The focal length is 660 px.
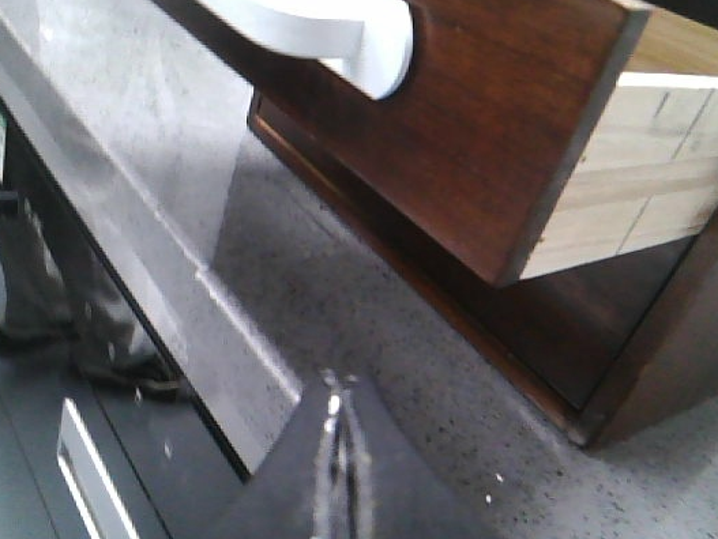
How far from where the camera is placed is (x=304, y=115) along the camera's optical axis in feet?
0.788

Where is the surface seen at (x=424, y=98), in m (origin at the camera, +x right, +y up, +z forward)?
(0.019, 0.050, 0.194)

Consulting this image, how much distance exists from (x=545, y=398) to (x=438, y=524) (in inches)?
10.60

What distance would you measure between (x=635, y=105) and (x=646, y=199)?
0.162 ft

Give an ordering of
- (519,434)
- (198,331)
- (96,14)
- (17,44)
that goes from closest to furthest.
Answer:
(519,434) → (198,331) → (17,44) → (96,14)

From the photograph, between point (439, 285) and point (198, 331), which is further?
point (439, 285)

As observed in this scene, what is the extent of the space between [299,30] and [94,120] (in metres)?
0.305

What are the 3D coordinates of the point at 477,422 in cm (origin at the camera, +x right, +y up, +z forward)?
(5.4, -7.0, 31.0)

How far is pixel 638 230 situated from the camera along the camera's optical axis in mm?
225

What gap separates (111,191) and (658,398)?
32.8 centimetres

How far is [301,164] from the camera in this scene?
467 millimetres

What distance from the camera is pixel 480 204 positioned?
0.185 m

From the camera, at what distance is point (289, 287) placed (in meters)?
0.354

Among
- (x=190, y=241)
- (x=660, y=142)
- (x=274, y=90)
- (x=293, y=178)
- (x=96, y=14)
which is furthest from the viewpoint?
(x=96, y=14)

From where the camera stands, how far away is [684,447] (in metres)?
0.346

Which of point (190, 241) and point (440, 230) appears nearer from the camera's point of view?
point (440, 230)

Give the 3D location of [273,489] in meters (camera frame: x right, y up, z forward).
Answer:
(-0.010, -0.026, 0.079)

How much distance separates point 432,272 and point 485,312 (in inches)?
1.65

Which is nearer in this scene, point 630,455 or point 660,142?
point 660,142

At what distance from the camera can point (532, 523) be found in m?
0.270

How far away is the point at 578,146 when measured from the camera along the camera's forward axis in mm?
166

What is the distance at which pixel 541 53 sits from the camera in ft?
0.534

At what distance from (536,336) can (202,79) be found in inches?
15.49
